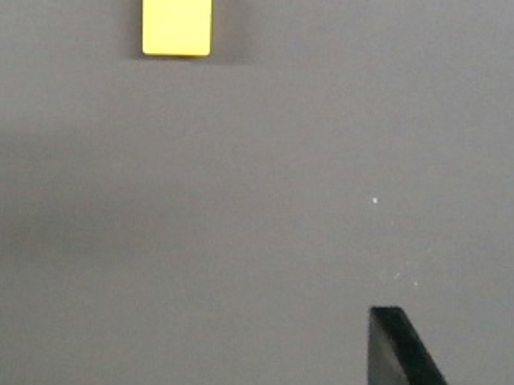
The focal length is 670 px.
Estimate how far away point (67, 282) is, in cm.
58.6
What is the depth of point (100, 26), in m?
0.54
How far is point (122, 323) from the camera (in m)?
0.59
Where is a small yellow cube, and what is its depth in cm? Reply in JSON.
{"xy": [174, 7], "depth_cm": 49.5}
